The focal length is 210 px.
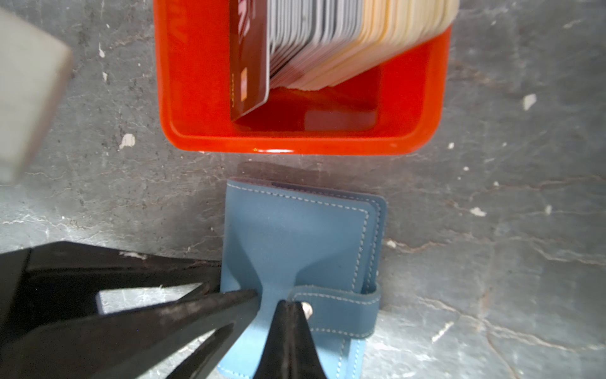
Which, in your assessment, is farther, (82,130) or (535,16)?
(82,130)

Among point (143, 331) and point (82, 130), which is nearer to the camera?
point (143, 331)

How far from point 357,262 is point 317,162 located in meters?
0.05

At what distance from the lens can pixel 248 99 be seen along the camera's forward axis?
0.273 ft

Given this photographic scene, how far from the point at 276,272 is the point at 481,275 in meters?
0.10

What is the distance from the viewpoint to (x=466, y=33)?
92 millimetres

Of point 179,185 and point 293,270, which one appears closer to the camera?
point 293,270

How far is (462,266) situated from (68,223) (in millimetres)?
247

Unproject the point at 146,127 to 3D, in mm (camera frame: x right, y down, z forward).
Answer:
(-87, -35, 129)

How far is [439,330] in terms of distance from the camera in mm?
109

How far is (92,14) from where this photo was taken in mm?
127

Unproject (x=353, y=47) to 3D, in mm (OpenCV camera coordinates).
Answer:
(19, -40, 64)

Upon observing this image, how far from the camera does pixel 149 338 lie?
6.6 cm

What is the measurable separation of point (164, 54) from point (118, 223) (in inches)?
4.52

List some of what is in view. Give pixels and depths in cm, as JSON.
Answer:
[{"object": "card holder", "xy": [295, 236], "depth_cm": 10.0}, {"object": "orange tray", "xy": [178, 29], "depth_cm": 8.2}, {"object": "credit cards", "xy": [249, 65], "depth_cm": 8.0}]

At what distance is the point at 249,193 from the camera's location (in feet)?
0.34

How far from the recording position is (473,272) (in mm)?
102

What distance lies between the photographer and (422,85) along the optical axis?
6.4 centimetres
